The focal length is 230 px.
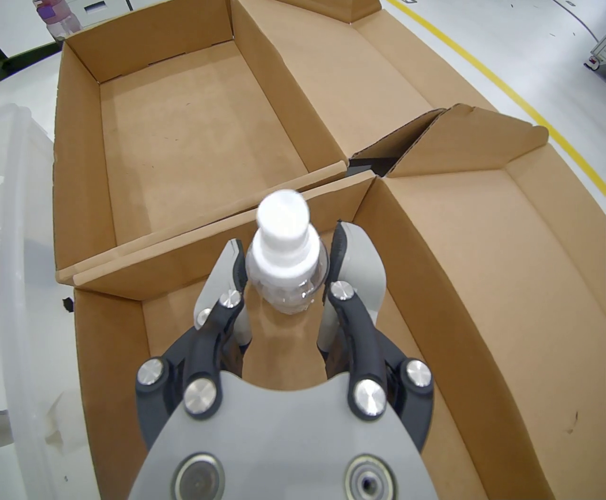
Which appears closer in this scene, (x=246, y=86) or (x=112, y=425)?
(x=112, y=425)

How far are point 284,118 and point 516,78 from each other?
196.9 cm

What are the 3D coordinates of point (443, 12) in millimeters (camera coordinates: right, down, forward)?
(1144, -1769, 1564)

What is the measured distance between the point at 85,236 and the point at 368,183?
226mm

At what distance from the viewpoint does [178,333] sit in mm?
187

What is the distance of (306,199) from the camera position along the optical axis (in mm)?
151

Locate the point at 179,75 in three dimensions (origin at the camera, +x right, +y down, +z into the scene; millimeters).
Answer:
(-160, -226, 297)

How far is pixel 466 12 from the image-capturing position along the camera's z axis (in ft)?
5.238

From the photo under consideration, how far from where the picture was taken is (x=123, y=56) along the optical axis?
0.283 m

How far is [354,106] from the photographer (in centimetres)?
20.3

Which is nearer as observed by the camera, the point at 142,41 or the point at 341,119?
the point at 341,119

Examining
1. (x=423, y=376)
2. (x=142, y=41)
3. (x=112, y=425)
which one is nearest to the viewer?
(x=423, y=376)

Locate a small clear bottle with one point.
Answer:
(284, 264)

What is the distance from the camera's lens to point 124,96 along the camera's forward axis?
287 mm

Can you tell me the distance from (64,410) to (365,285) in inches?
10.42

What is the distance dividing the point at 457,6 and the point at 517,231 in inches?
103.88

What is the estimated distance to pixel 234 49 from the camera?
31.4 centimetres

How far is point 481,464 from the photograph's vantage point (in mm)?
142
